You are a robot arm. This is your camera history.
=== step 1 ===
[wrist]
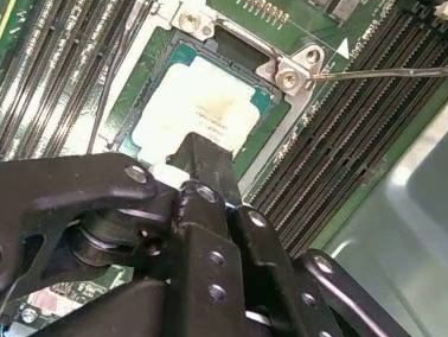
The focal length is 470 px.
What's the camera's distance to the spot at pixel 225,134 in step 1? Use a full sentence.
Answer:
The depth at the spot at pixel 225,134 in step 1 is 20.0 centimeters.
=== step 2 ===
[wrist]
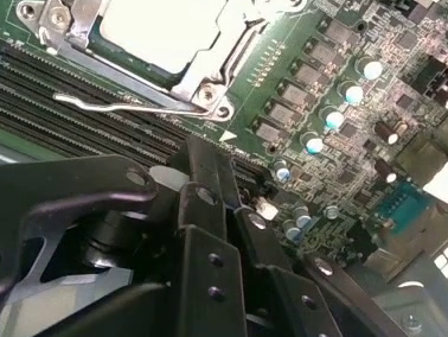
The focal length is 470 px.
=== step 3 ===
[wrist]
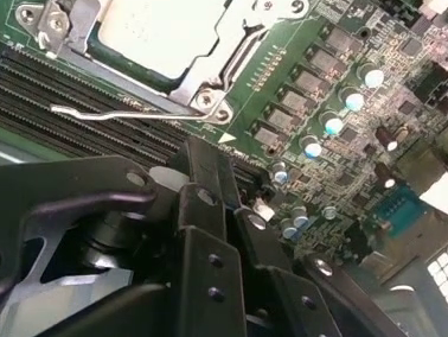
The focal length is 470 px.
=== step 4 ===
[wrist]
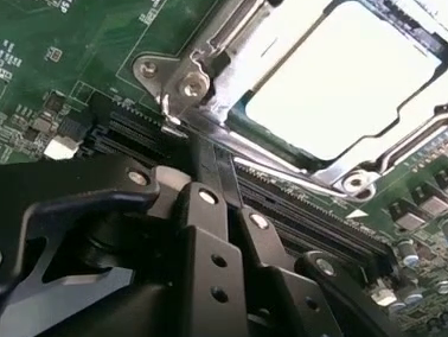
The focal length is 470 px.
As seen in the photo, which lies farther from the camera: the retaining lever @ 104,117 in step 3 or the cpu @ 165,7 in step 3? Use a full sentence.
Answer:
For the retaining lever @ 104,117 in step 3 versus the cpu @ 165,7 in step 3, the deeper object is the retaining lever.
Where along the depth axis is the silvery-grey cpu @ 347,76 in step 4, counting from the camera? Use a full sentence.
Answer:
The silvery-grey cpu @ 347,76 in step 4 is at a depth of 14.1 centimeters.
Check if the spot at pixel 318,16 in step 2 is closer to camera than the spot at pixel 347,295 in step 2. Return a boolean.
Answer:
False
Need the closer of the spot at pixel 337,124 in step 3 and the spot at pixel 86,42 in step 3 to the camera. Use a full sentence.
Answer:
Of the spot at pixel 337,124 in step 3 and the spot at pixel 86,42 in step 3, the camera is closer to the spot at pixel 86,42 in step 3.
